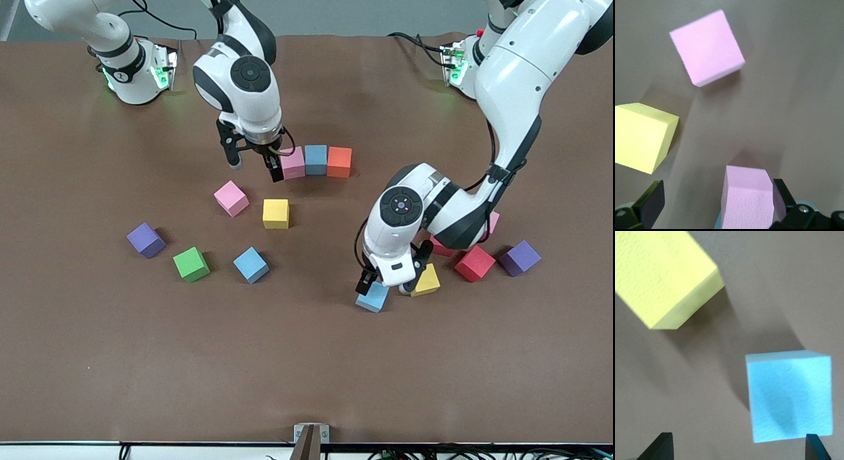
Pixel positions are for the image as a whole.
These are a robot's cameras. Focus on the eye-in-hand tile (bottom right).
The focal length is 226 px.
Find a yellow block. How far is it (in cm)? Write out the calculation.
Position in the image: (653, 269)
Opposite edges: (623, 300), (691, 236)
Apparent span = √((691 − 623)² + (300 − 236)²) = 93 px
Physical span ≈ 6.0 cm
Depth = focal length × physical span ÷ apparent span = 226 × 6.0 ÷ 93 = 14.6 cm
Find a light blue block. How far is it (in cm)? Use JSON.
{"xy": [789, 396], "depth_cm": 16.1}
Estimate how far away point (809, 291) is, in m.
0.212
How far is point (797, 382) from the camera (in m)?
0.160
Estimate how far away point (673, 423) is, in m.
0.222
